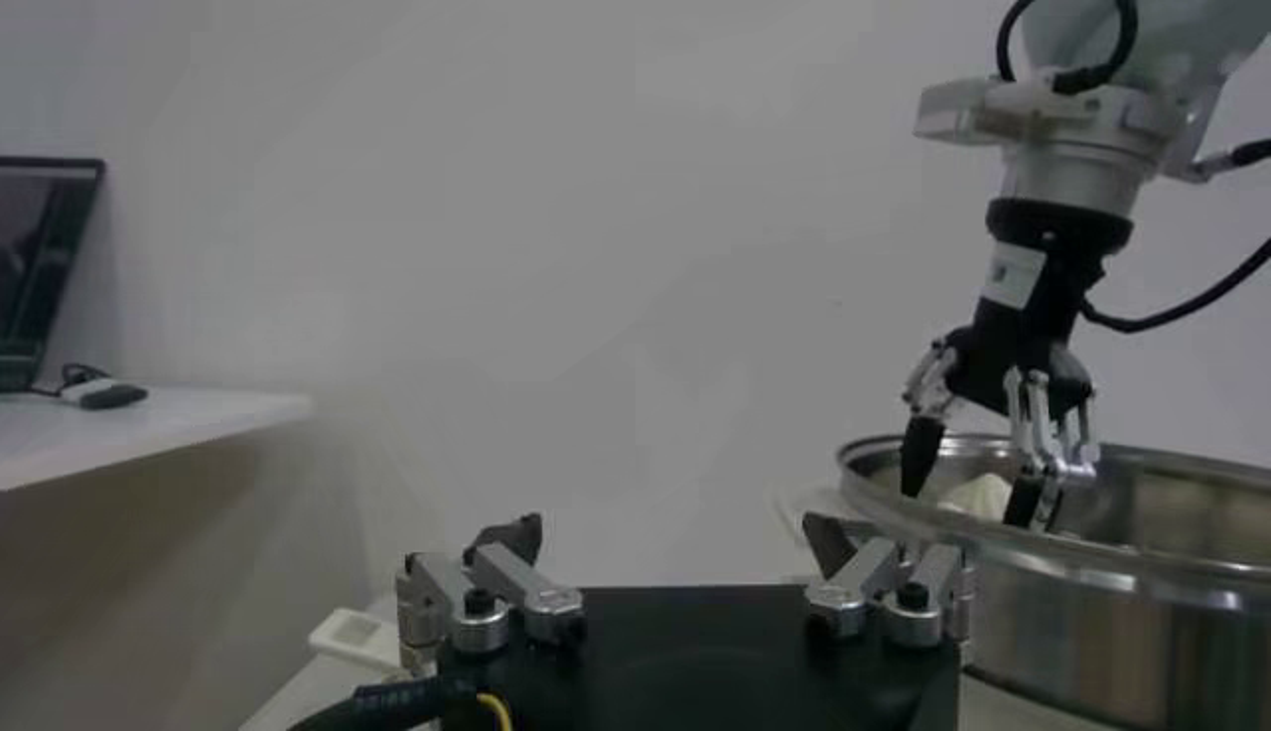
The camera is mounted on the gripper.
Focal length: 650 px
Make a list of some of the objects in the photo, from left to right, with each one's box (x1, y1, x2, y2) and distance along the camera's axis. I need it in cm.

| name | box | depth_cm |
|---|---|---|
| black monitor | [0, 157, 105, 391] | 64.7 |
| white object | [0, 387, 312, 491] | 42.5 |
| white object | [308, 608, 401, 673] | 42.2 |
| silver metal pot | [840, 435, 1271, 731] | 25.5 |
| white object | [937, 473, 1011, 522] | 45.3 |
| white object | [981, 242, 1047, 310] | 35.5 |

